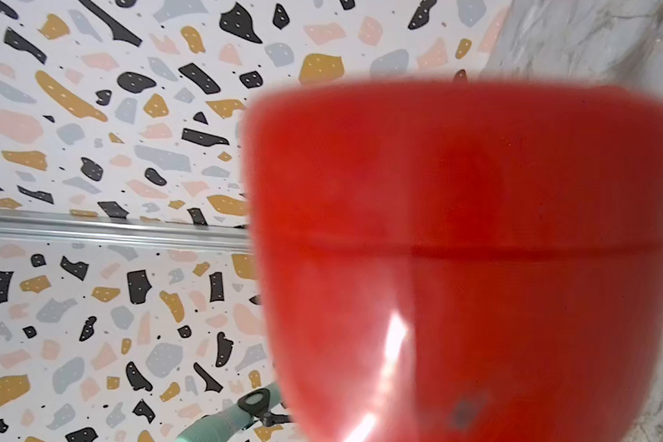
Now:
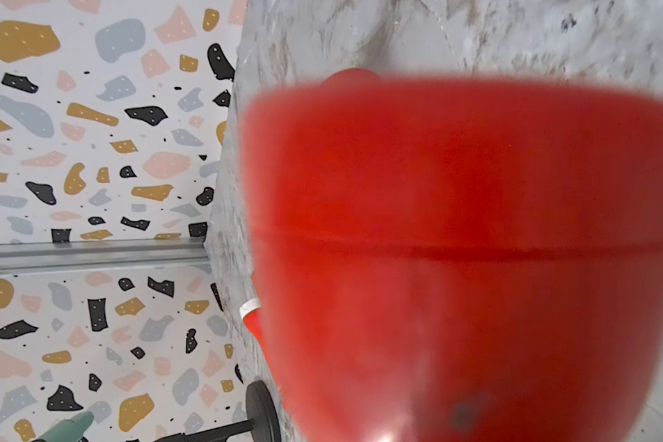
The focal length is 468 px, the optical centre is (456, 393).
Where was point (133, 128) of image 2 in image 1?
hidden
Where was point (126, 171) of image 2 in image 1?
hidden
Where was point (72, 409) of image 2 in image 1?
hidden
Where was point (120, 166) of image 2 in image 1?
hidden
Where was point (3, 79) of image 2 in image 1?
hidden
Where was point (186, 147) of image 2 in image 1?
hidden
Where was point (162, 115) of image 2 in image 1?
hidden
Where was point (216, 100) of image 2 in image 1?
hidden
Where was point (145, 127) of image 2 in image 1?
hidden
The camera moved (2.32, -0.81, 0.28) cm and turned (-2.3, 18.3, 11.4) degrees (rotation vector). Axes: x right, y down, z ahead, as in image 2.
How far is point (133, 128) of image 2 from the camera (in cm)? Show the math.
Match in image 1: hidden, so can't triangulate
Estimated depth ~ 59.0 cm
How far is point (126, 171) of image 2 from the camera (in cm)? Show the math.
Match in image 1: hidden, so can't triangulate
Estimated depth ~ 65.3 cm
